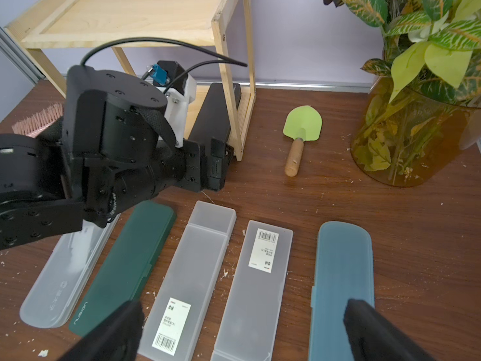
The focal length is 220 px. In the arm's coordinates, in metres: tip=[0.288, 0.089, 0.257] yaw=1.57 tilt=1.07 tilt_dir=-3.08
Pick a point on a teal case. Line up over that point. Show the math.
Teal case: at (343, 271)
Going straight down, the gripper lands at: (257, 338)
Gap right in the picture ≈ 0.124 m
Gap up in the picture ≈ 0.074 m
Picture right, in the arm's axes = (cos(yaw), sin(yaw)) = (cos(1.57), sin(1.57)) = (0.001, 1.000)
Picture up, in the arm's axes = (-sin(yaw), cos(yaw)) = (-1.000, 0.001)
Move = gap right * picture right + gap up * picture up = 0.124 * (0.001, 1.000) + 0.074 * (-1.000, 0.001) = (-0.074, 0.124) m
Target = tip + move = (0.288, 0.089) + (-0.074, 0.124) = (0.214, 0.213) m
Length of the move = sqrt((-0.074)^2 + 0.124^2) = 0.144 m
Lined up before moving (within 0.02 m)? 0.144 >= 0.02, so no
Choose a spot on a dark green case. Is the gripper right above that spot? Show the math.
Dark green case: at (124, 272)
Going straight down, the gripper lands at: (257, 338)
Gap right in the picture ≈ -0.204 m
Gap up in the picture ≈ 0.080 m
Picture right, in the arm's axes = (cos(yaw), sin(yaw)) = (cos(1.57), sin(1.57)) = (0.001, 1.000)
Picture up, in the arm's axes = (-sin(yaw), cos(yaw)) = (-1.000, 0.001)
Move = gap right * picture right + gap up * picture up = -0.204 * (0.001, 1.000) + 0.080 * (-1.000, 0.001) = (-0.080, -0.204) m
Target = tip + move = (0.288, 0.089) + (-0.080, -0.204) = (0.208, -0.115) m
Length of the move = sqrt((-0.080)^2 + (-0.204)^2) = 0.219 m
Lined up (within 0.02 m)? 0.219 >= 0.02, so no
